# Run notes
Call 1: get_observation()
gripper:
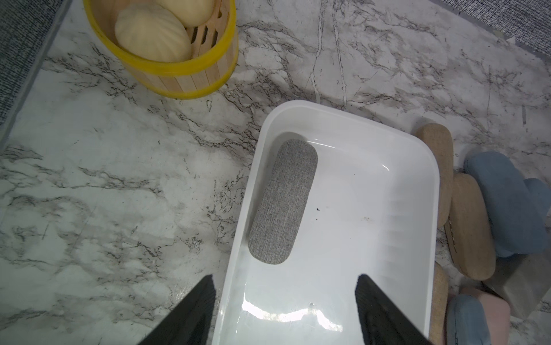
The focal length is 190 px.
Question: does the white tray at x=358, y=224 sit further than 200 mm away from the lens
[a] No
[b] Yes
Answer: [b]

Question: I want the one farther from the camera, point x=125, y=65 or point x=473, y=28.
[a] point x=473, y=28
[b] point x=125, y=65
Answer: [a]

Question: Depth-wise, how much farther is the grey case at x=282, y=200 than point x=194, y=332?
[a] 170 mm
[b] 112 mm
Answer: [a]

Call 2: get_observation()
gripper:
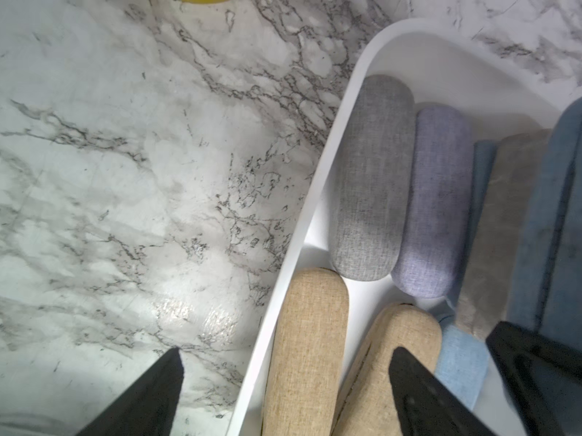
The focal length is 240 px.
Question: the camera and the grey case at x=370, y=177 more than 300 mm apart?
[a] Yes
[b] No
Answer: [b]

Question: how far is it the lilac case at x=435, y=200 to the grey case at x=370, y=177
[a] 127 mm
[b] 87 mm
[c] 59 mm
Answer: [c]

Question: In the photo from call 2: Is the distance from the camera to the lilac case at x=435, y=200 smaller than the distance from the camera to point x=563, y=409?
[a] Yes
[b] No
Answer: [b]

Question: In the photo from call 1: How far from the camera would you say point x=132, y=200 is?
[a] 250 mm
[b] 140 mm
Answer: [a]

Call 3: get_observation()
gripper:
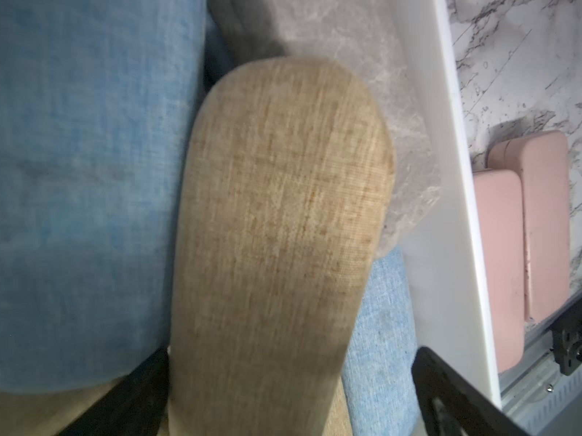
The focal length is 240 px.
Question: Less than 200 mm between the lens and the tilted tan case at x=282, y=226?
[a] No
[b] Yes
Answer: [b]

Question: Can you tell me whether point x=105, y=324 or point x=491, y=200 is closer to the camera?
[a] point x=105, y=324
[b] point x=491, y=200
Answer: [a]

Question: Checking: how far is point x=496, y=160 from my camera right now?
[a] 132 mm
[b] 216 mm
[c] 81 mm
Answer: [b]

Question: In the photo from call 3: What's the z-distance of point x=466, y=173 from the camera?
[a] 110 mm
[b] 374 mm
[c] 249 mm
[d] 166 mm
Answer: [a]

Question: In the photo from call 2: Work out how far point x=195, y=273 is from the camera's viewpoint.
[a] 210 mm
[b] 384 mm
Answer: [a]

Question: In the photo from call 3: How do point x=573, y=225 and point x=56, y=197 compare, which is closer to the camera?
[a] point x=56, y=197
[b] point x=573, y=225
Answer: [a]

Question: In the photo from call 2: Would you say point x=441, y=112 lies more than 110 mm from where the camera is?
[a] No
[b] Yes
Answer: [b]

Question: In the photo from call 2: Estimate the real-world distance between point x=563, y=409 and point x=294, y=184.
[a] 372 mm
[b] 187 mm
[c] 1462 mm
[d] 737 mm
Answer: [b]

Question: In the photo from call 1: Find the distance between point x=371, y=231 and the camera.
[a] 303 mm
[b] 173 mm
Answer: [a]

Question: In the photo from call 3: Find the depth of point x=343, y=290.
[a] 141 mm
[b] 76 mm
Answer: [b]

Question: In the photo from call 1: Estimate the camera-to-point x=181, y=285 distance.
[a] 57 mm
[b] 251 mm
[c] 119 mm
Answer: [b]

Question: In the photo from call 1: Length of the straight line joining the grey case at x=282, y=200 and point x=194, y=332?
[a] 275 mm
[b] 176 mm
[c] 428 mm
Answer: [b]

